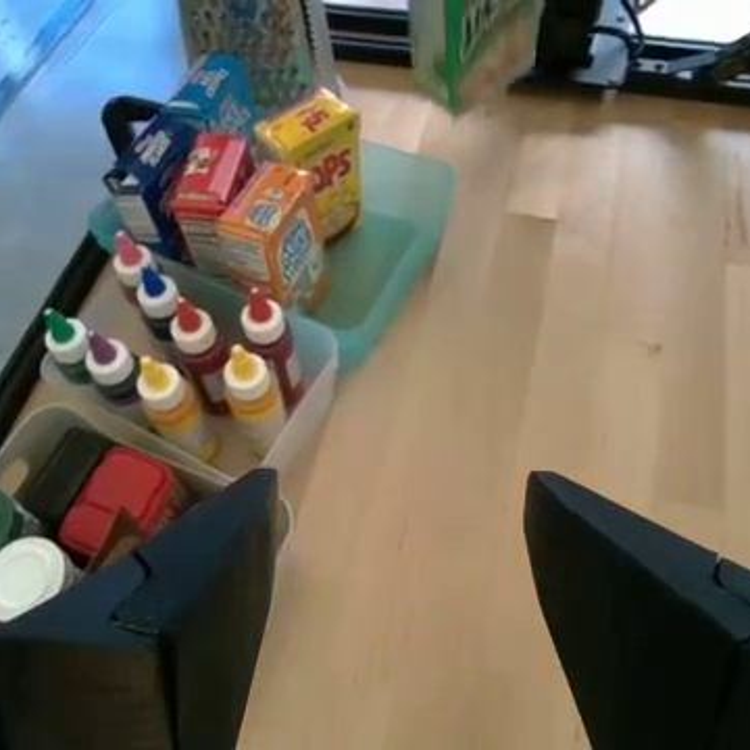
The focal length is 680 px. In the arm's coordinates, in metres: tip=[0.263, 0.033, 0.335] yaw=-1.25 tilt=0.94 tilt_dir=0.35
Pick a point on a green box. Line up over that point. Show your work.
Green box: at (471, 34)
Spot straight below the gripper: (383, 740)
Gap right in the image ≈ 0.066 m
Gap up in the image ≈ 0.350 m
Image right, in the arm's axes = (cos(yaw), sin(yaw)) = (cos(-1.25), sin(-1.25)) = (0.315, -0.949)
Image up, in the arm's axes = (-sin(yaw), cos(yaw)) = (0.949, 0.315)
Move = gap right · image right + gap up · image up = 0.066 · (0.315, -0.949) + 0.350 · (0.949, 0.315) = (0.353, 0.048) m
Goal = tip + move = (0.263, 0.033) + (0.353, 0.048) = (0.616, 0.081) m
Length of the move = √(0.353² + 0.048²) = 0.356 m
Lined up before the move (within 0.02 m)? 0.356 ≥ 0.02, so no
